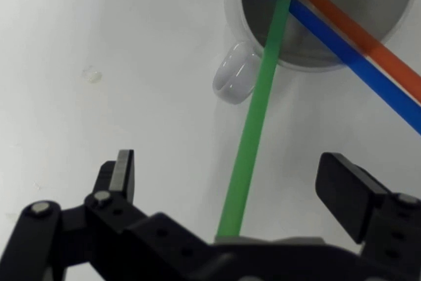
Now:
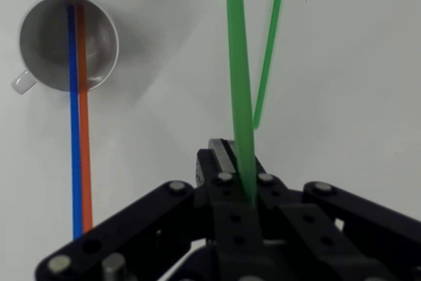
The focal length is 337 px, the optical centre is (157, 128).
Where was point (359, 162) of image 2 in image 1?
out of view
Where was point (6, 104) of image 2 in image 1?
[186, 140]
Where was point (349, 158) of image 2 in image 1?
out of view
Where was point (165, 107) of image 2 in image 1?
out of view
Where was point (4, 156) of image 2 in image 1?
[195, 216]
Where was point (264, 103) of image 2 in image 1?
out of view
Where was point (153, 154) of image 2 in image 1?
[419, 155]
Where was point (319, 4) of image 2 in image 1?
out of view
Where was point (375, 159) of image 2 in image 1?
out of view
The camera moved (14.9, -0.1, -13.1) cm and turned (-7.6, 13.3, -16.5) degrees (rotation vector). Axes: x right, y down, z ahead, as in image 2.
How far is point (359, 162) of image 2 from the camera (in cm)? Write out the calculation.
Match in image 1: out of view, so can't triangulate
Depth by eye: about 50.1 cm
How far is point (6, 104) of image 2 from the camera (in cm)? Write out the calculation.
Match in image 1: (186, 140)
Lens distortion: small
Corrected for the turn = (186, 140) rotated by (7.6, -13.3, 16.5) degrees = (110, 92)
Shift in x = 110 - 6 = 104 px
Pixels from centre = 110 - 157 = -47 px
Depth = (focal length * move right - pixels from centre * move ahead) / shift = (337 * 14.9 - (-47) * (-13.1)) / 104 = (5021.3 - 615.7) / 104 = 4405.6 / 104 = 42.4 cm
